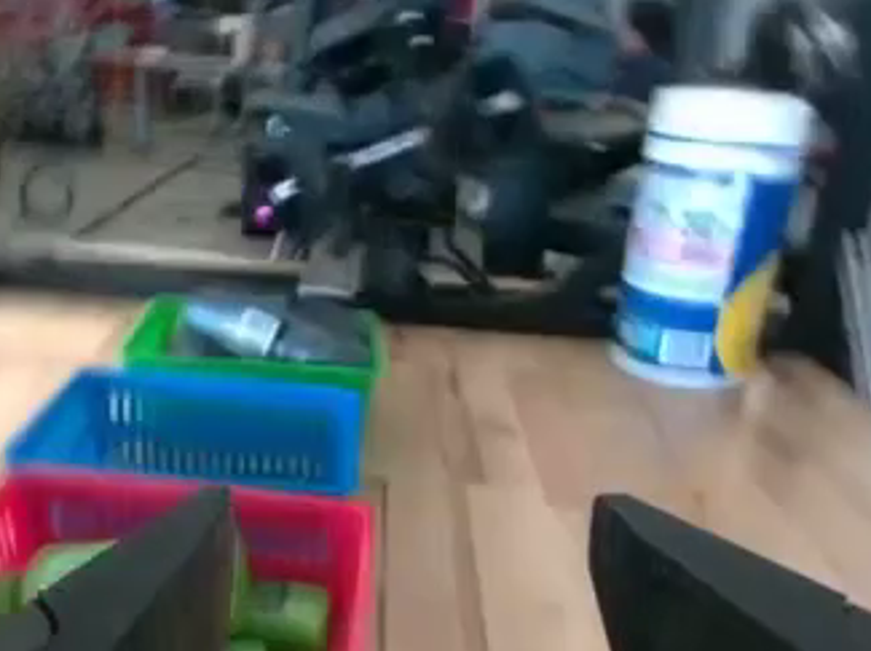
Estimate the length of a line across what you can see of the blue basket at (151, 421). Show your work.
Real size: about 15.4 cm
Edge pixels: (42, 415), (359, 442)
Size in the image = sqrt((359 - 42)^2 + (442 - 415)^2) = 318 px
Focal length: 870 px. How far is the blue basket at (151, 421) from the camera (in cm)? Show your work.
Depth = focal length * real size / size in the image = 870 * 15.4 / 318 = 42.1 cm
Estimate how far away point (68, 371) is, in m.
0.537
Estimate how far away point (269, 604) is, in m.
0.335
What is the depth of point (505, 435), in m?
0.515
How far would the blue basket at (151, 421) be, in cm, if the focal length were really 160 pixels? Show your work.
Depth = focal length * real size / size in the image = 160 * 15.4 / 318 = 7.7 cm
